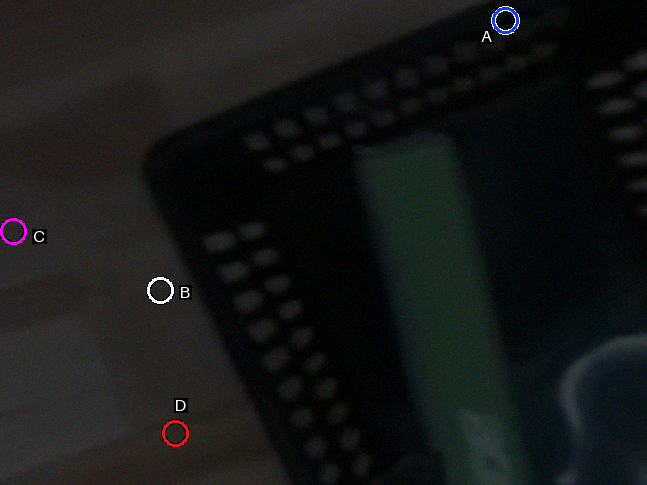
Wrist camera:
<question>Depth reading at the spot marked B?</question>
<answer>0.263 metres</answer>
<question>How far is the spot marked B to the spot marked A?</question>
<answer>0.111 metres</answer>
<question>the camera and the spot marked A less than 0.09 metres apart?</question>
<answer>no</answer>
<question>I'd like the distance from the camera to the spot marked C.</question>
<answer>0.264 metres</answer>
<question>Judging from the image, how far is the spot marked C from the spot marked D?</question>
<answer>0.062 metres</answer>
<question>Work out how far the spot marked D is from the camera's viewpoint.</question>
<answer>0.265 metres</answer>
